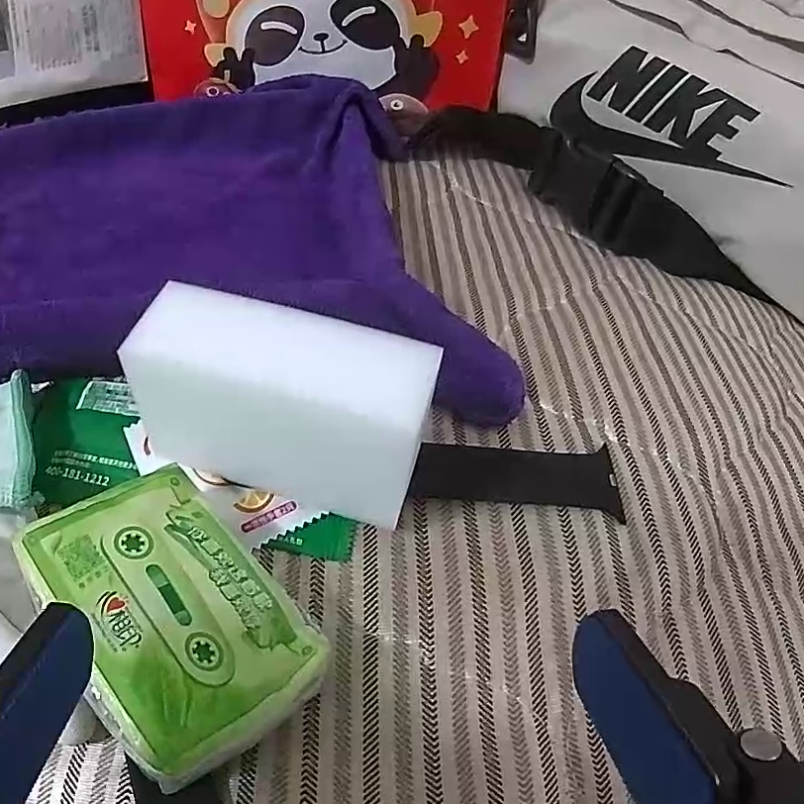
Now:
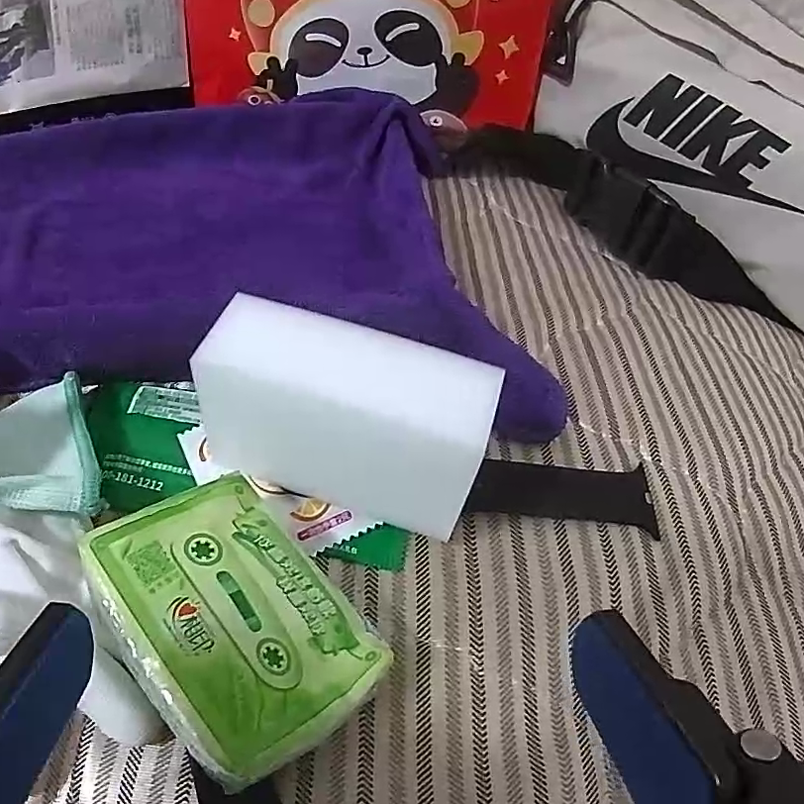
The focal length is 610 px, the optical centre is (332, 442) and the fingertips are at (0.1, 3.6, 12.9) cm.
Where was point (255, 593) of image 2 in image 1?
[185, 587]
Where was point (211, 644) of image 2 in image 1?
[138, 638]
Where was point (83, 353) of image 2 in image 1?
[31, 352]
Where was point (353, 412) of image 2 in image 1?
[289, 399]
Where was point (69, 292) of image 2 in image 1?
[24, 293]
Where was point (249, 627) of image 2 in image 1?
[178, 621]
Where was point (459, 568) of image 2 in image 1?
[409, 558]
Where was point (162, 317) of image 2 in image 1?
[109, 312]
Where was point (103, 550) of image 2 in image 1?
[34, 545]
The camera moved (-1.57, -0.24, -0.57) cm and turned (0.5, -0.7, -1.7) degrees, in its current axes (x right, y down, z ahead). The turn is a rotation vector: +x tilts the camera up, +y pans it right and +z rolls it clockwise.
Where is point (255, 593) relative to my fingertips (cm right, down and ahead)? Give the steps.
Match in image 1: (185, 587)
Lens distortion: small
With the camera's turn undone = (185, 587) rotated by (-0.5, 0.7, 1.7) degrees = (188, 588)
Shift in x = 188 - 255 = -67 px
Pixels from centre = 188 - 332 = -144 px
Depth = (focal length · move right - pixels from centre · move ahead) / shift = (610 · (-1.57) - (-144) · (-0.57)) / (-67) = (-957.7 - 82.08) / (-67) = -1039.78 / (-67) = 15.5 cm
Right of the camera = (x - centre x) · depth / focal length = (255 - 332) · 15.5 / 610 = -2.0 cm
Down from the camera = (y - centre y) · depth / focal length = (593 - 442) · 15.5 / 610 = 3.8 cm
Offset = (right, down, depth) - fingertips = (-2.0, 3.8, 15.5) - (0.1, 3.6, 12.9) = (-2.1, 0.2, 2.6) cm
Would the fingertips close on that exact spot? no
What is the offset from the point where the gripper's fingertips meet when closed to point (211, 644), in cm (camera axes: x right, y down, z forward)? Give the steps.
Match in image 1: (138, 638)
Lens distortion: too large to triangulate
Estimated depth ≈ 13.5 cm
Right of the camera ≈ -2.8 cm
Down from the camera ≈ 4.7 cm
Offset = (right, down, depth) - fingertips = (-2.8, 4.7, 13.5) - (0.1, 3.6, 12.9) = (-2.9, 1.1, 0.6) cm
Would the fingertips close on that exact spot? maybe
